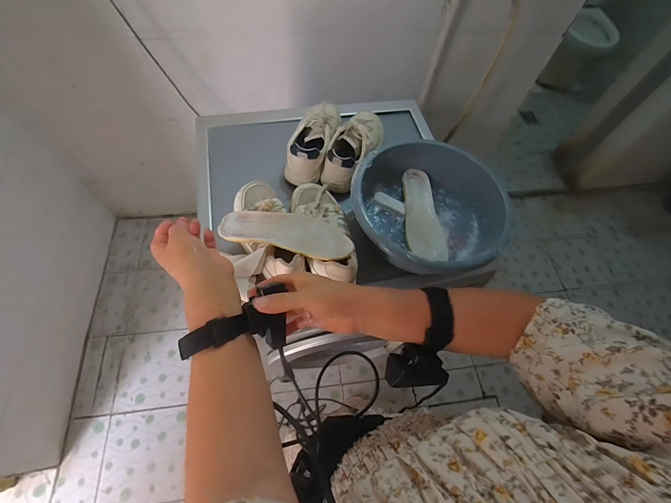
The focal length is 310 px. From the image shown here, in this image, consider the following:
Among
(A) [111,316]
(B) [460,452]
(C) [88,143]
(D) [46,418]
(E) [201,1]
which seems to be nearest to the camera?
(B) [460,452]

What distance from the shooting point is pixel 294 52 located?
3.313ft

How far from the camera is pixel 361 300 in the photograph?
1.106 ft

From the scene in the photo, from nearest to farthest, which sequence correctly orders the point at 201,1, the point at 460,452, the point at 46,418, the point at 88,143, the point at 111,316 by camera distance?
the point at 460,452
the point at 201,1
the point at 46,418
the point at 88,143
the point at 111,316

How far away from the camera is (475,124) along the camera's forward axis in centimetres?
149.2

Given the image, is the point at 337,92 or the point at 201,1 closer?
the point at 201,1

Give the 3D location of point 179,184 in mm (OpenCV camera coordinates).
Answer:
(-732, -315, 1429)

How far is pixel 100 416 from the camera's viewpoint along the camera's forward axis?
3.808 ft

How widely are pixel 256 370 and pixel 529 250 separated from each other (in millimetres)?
1807

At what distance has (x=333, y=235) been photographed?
55.2 centimetres

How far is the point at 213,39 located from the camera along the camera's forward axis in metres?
0.95

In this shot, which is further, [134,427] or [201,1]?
[134,427]

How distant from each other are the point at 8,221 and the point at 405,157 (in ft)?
4.40

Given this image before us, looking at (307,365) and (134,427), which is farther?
(134,427)

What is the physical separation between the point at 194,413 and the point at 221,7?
3.516 feet

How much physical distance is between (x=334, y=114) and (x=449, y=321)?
1.963ft

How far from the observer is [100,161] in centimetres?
127.0

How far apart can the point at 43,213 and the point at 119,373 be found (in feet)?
2.25

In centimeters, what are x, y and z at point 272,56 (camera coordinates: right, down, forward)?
(-21.0, -64.8, 101.3)

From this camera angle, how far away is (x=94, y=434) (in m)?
1.13

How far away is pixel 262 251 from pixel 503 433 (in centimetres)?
40.4

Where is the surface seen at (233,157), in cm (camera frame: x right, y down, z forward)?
(-23.4, -21.7, 70.0)

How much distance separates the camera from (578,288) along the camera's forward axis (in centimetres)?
157.3
